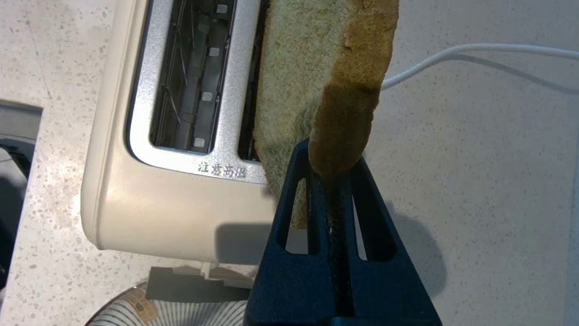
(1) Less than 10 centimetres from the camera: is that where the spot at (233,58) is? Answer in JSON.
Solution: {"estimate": false}
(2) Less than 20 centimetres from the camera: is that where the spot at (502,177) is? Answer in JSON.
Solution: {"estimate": false}
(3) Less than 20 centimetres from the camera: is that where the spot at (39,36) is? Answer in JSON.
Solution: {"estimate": false}
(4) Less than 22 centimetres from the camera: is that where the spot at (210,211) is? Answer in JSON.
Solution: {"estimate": true}
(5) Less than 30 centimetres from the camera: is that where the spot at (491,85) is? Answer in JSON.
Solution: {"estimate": false}
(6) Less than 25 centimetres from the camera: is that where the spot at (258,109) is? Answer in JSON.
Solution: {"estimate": true}
